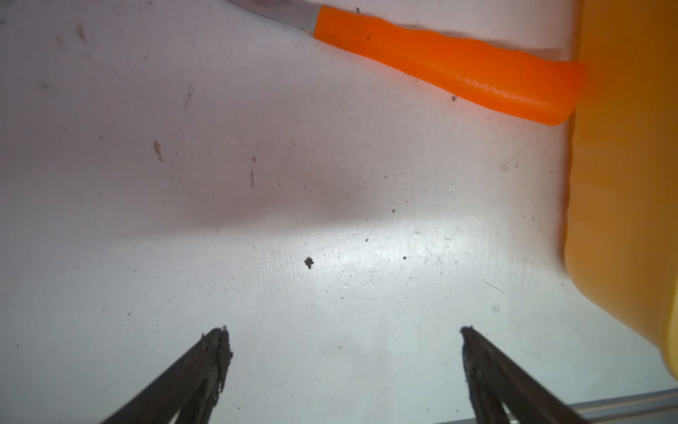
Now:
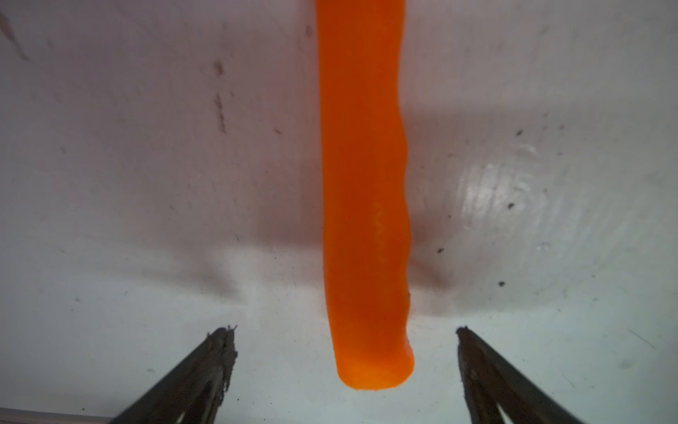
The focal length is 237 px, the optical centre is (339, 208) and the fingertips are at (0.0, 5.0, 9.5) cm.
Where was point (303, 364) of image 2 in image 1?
[293, 351]
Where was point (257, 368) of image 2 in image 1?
[257, 363]
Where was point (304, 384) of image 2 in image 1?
[294, 375]
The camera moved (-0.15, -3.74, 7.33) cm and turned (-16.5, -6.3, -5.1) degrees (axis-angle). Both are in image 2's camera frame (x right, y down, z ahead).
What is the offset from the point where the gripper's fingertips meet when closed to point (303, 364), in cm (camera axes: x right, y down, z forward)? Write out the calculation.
Same point in image 1: (293, 351)
Lens distortion: small
Corrected for the turn = (293, 351) rotated by (16.5, 6.3, 5.1) degrees = (315, 266)
Disparity in y = 266 - 364 = -98 px
Pixels from centre = 266 - 208 = 58 px
Depth = (focal length * move down - pixels from centre * move ahead) / disparity = (237 * (-3.74) - 58 * 7.33) / (-98) = (-886.38 - 425.14) / (-98) = -1311.52 / (-98) = 13.4 cm
Right of the camera: about -2.0 cm
Down from the camera: about 8.2 cm
Offset = (right, down, depth) - fingertips = (-2.0, 8.2, 13.4) - (0.0, 5.0, 9.5) = (-2.0, 3.2, 3.9) cm
Between the fingers? no
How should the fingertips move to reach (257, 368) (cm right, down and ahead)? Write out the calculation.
Same point in image 1: (257, 363)
Lens distortion: small
Corrected for the turn = (257, 363) rotated by (16.5, 6.3, 5.1) degrees = (285, 271)
Disparity in y = 271 - 368 = -97 px
Pixels from centre = 271 - 208 = 63 px
Depth = (focal length * move down - pixels from centre * move ahead) / disparity = (237 * (-3.74) - 63 * 7.33) / (-97) = (-886.38 - 461.79) / (-97) = -1348.17 / (-97) = 13.9 cm
Right of the camera: about -4.8 cm
Down from the camera: about 8.8 cm
Offset = (right, down, depth) - fingertips = (-4.8, 8.8, 13.9) - (0.0, 5.0, 9.5) = (-4.8, 3.8, 4.4) cm
Between the fingers? no
